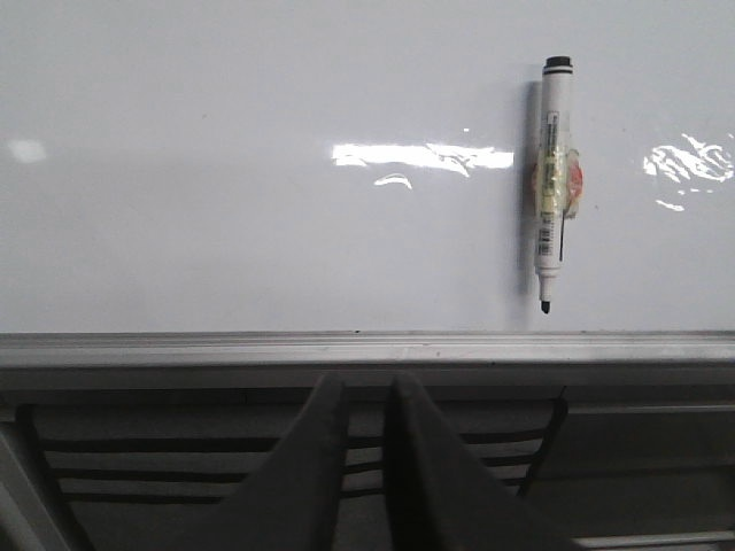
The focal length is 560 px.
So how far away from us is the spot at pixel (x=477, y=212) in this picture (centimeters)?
32.7
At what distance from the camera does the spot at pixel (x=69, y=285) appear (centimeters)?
31.1
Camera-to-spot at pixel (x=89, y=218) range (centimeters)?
30.8
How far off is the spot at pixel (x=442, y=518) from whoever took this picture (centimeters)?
6.8
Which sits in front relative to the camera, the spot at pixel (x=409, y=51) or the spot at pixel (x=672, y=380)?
spot at pixel (x=409, y=51)
